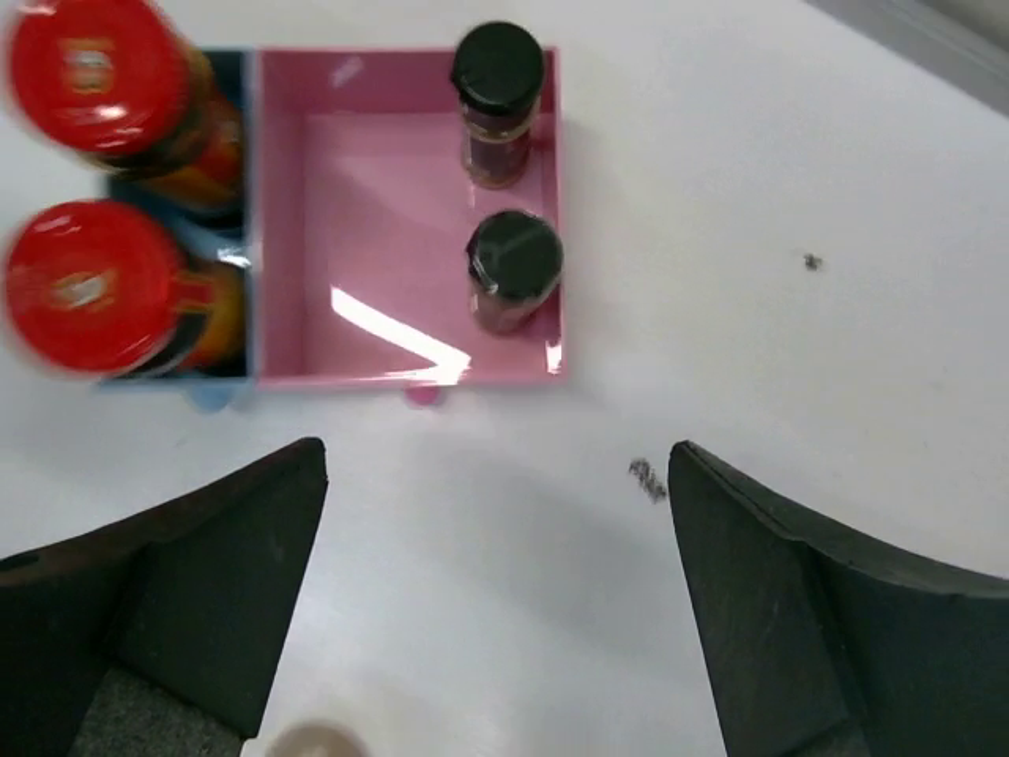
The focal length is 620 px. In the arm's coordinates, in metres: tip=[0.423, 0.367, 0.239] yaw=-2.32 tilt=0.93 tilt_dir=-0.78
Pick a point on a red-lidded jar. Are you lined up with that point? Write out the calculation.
Red-lidded jar: pixel (106, 295)
Where the gripper would land if lowered straight down: (498, 429)
Offset right in the image ≈ -0.138 m
Offset up in the image ≈ 0.050 m
Image right, in the arm's axes = (cos(yaw), sin(yaw)) = (cos(-2.32), sin(-2.32)) = (-0.681, -0.732)
Image up, in the arm's axes = (-sin(yaw), cos(yaw)) = (0.732, -0.681)
Move = offset right · image right + offset up · image up = -0.138 · (-0.681, -0.732) + 0.050 · (0.732, -0.681) = (0.131, 0.067) m
New position = tip + move = (0.423, 0.367) + (0.131, 0.067) = (0.554, 0.434) m
Length of the move = √(0.131² + 0.067²) = 0.147 m
Lined up (within 0.02 m)? 0.147 ≥ 0.02, so no
